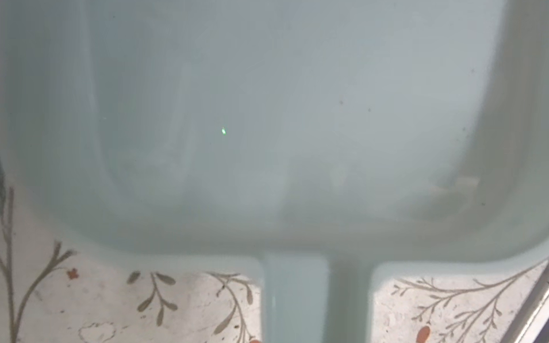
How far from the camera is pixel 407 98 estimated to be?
110mm

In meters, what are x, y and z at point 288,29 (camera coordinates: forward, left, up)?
(0.112, -0.004, 0.035)

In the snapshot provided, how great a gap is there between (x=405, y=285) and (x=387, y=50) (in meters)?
0.09

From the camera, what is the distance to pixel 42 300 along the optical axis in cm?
14.0

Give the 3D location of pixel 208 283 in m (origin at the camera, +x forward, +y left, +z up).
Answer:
(0.143, 0.025, -0.040)

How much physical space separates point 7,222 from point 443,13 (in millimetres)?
148

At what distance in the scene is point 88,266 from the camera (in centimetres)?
13.9

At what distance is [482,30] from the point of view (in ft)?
0.36

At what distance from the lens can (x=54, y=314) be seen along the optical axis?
0.14m

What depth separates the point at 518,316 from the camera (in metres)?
0.16

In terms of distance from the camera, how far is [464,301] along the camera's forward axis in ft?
0.50

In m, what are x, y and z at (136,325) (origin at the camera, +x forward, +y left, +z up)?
(0.144, 0.052, -0.055)

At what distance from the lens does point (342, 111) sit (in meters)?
0.11

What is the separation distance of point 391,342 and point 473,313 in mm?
38

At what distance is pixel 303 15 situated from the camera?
0.11 m
